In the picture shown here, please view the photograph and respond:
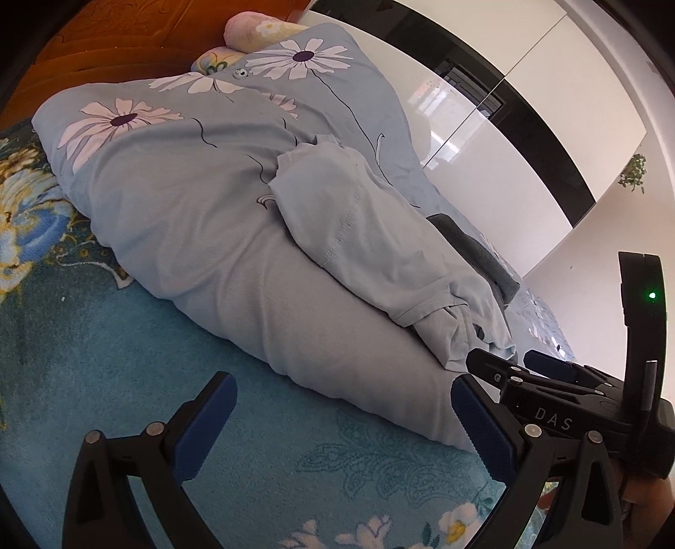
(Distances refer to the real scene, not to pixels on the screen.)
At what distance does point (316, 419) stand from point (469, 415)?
0.392 feet

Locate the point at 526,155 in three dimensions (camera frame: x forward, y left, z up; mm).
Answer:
(2650, -2714, 2072)

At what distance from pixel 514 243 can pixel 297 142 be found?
60.50 inches

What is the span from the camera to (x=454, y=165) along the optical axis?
1170mm

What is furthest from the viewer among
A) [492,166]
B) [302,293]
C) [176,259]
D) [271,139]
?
[492,166]

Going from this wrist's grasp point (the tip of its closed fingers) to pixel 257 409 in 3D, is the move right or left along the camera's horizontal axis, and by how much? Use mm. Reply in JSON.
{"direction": "left", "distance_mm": 56}

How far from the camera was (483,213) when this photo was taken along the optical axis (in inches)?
50.61

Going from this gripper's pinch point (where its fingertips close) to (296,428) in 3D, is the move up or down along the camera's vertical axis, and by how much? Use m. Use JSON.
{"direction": "down", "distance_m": 0.057}

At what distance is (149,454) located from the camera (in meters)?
0.047

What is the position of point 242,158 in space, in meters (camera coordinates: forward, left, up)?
(0.213, 0.097, 0.135)

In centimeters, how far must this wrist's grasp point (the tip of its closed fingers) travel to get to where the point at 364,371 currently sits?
4.5

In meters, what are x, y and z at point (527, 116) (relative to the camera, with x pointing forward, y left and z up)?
(2.272, -2.642, 2.560)

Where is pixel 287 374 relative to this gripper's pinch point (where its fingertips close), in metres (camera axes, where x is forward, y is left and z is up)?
(0.037, 0.036, -0.018)

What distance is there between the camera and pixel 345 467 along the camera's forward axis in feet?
0.524

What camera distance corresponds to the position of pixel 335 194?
198 mm

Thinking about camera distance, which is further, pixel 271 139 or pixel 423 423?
pixel 271 139

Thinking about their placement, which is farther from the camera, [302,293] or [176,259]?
[302,293]

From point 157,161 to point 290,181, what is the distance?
114 millimetres

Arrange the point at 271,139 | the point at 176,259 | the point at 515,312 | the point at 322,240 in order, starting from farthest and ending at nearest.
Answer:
1. the point at 515,312
2. the point at 271,139
3. the point at 322,240
4. the point at 176,259

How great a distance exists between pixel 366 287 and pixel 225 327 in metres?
0.112

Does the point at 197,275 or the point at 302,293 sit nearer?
the point at 197,275

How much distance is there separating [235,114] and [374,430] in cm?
39.4

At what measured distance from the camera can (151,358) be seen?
131mm

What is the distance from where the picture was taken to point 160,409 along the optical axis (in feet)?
0.382

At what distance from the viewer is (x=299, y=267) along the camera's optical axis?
18.7 cm

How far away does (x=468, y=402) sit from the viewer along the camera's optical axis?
3.51 inches

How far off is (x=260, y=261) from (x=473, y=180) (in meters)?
1.435
